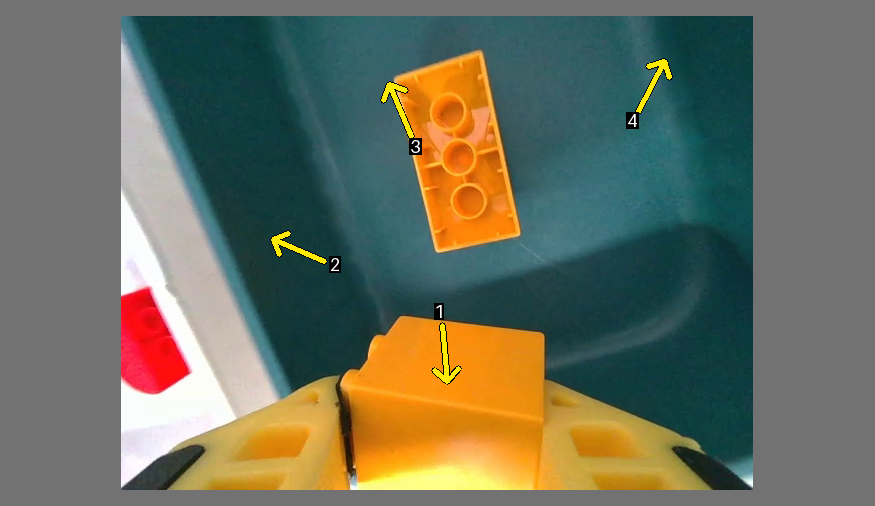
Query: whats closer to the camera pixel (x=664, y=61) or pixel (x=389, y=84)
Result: pixel (x=664, y=61)
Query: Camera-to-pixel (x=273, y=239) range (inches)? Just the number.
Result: 5.2
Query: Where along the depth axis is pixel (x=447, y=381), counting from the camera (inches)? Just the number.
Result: 2.8
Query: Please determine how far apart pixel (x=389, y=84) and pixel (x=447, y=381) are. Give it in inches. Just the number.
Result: 5.1
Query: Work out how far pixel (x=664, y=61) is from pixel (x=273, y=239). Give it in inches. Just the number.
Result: 5.9
